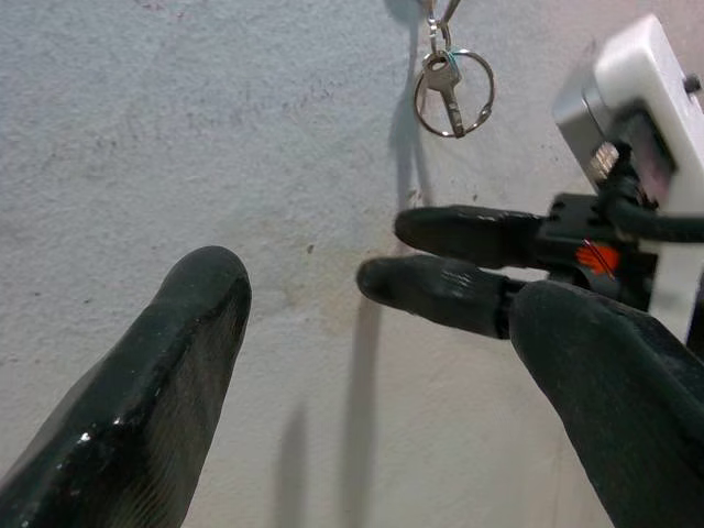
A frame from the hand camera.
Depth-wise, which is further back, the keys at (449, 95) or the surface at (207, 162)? It would be the keys at (449, 95).
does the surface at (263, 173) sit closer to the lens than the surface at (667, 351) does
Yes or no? no
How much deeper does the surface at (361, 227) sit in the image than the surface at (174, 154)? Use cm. Looks like 6.3 cm.
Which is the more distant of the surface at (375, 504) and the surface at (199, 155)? The surface at (375, 504), I'd say.
